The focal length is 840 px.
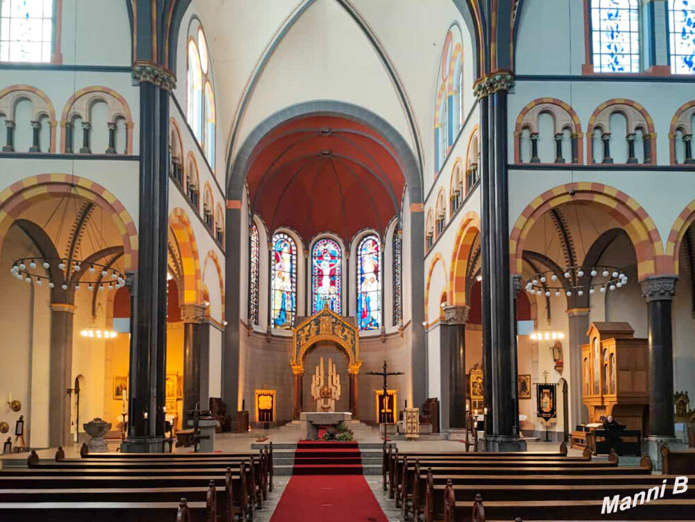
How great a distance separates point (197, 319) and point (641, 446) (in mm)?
14728

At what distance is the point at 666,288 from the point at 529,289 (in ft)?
10.8

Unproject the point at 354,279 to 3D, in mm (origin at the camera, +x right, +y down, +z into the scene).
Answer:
(360, 1004, 45531)

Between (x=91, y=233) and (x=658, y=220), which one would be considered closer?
(x=658, y=220)

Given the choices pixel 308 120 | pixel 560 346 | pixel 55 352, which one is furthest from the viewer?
pixel 308 120

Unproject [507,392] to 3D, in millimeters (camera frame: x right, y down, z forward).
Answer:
(3802, 3139, 19906)

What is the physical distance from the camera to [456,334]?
94.1ft

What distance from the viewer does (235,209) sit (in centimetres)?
3428

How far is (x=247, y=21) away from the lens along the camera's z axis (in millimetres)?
29344

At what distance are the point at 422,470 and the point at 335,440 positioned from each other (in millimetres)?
11944

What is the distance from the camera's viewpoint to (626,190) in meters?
20.8

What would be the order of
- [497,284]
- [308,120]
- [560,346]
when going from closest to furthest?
[497,284] < [560,346] < [308,120]

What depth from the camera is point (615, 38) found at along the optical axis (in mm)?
21656

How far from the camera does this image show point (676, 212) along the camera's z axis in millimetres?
20781

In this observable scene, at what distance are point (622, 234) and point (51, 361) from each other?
17462 mm

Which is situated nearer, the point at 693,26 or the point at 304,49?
the point at 693,26

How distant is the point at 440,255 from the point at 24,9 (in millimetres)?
15429

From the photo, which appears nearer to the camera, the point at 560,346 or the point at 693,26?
the point at 693,26

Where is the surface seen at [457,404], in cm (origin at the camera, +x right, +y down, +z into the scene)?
(379, 494, 2875)

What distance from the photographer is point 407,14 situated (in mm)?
28844

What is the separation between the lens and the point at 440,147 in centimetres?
2959

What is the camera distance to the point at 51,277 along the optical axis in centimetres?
2416

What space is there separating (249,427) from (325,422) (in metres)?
9.15
